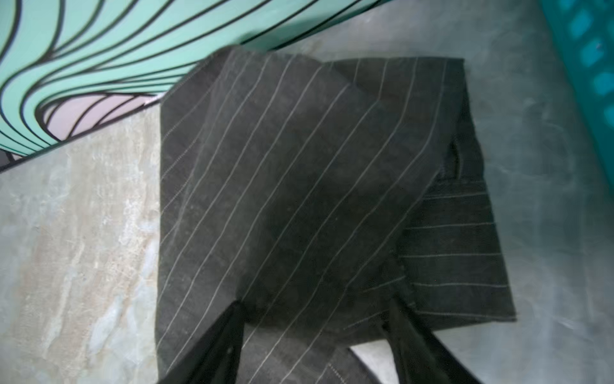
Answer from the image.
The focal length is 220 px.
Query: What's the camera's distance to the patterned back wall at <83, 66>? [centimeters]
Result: Maybe 13.2 cm.
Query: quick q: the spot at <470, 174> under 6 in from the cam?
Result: yes
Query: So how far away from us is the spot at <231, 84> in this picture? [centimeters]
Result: It's about 12.0 cm away.
